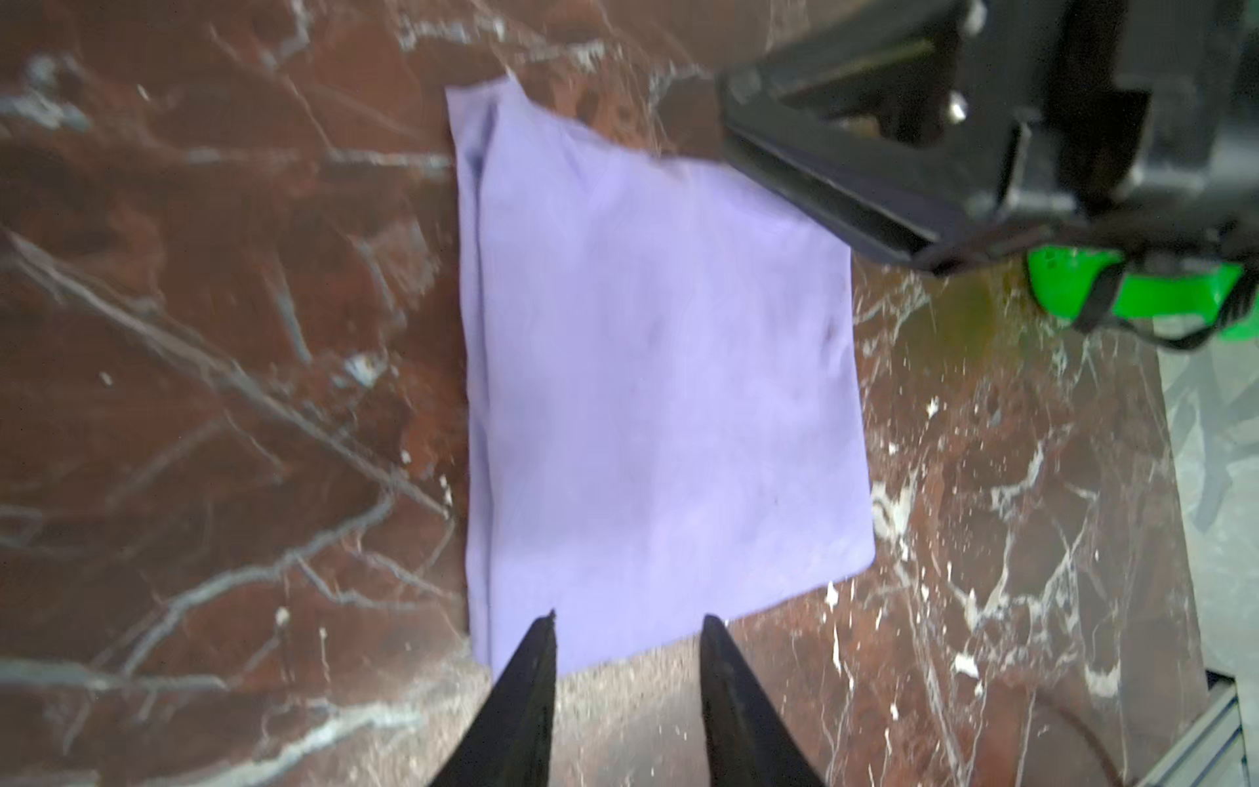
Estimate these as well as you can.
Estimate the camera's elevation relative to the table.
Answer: About 182 millimetres
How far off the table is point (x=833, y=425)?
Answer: About 17 millimetres
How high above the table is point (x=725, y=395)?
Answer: About 23 millimetres
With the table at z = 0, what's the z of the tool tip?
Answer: About 92 millimetres
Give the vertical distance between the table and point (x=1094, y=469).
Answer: About 0 millimetres
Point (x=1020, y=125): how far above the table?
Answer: About 130 millimetres
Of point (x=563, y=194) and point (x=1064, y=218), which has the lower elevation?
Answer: Point (x=563, y=194)
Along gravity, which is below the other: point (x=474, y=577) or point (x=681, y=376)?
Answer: Point (x=474, y=577)
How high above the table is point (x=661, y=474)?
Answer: About 20 millimetres
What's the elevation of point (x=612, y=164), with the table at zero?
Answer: About 22 millimetres
